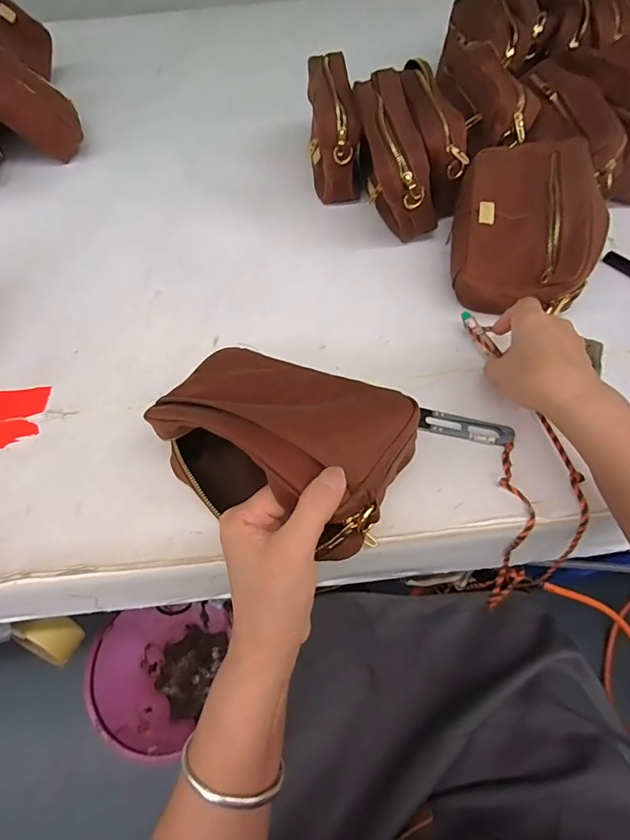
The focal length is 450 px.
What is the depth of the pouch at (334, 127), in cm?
58.9
